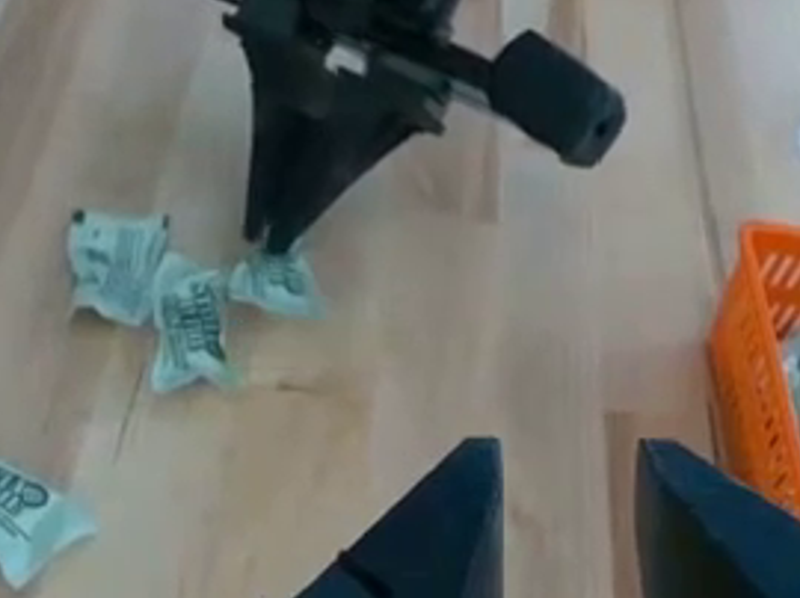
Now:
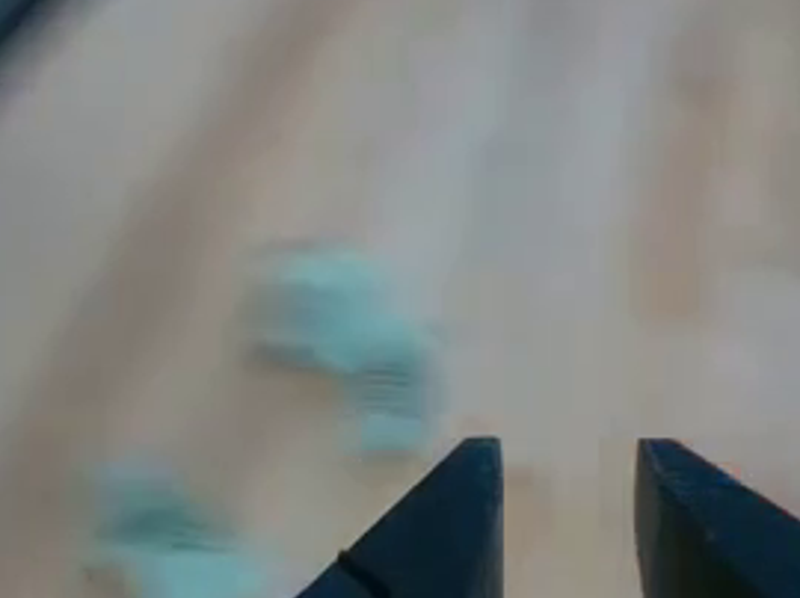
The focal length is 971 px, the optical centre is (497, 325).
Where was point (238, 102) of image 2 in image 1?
[0, 82]
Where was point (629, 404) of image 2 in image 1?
[421, 300]
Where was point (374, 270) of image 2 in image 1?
[161, 222]
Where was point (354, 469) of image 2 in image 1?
[167, 406]
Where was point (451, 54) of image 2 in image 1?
out of view
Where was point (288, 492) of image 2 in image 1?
[108, 439]
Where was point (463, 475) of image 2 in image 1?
on the gripper
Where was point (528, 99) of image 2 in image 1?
hidden
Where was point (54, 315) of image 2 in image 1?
out of view
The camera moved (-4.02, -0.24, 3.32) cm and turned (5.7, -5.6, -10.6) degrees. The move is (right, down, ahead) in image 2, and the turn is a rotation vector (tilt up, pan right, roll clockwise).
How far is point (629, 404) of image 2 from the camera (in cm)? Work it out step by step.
Match in image 1: (421, 300)
Lens distortion: small
Corrected for the turn = (421, 300) rotated by (-5.7, 5.6, 10.6) degrees = (513, 391)
Shift in x = 513 - 629 = -116 px
Pixels from centre = 513 - 497 = 16 px
Depth = (focal length × move right - pixels from centre × move ahead) / shift = (971 × (-4.02) - 16 × 3.32) / (-116) = (-3903.42 - 53.12) / (-116) = -3956.54 / (-116) = 34.1 cm
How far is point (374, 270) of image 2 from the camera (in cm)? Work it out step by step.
Match in image 1: (161, 222)
Lens distortion: small
Corrected for the turn = (161, 222) rotated by (-5.7, 5.6, 10.6) degrees = (281, 271)
Shift in x = 281 - 374 = -93 px
Pixels from centre = 281 - 497 = -216 px
Depth = (focal length × move right - pixels from centre × move ahead) / shift = (971 × (-4.02) - (-216) × 3.32) / (-93) = (-3903.42 - (-717.12)) / (-93) = -3186.3 / (-93) = 34.3 cm
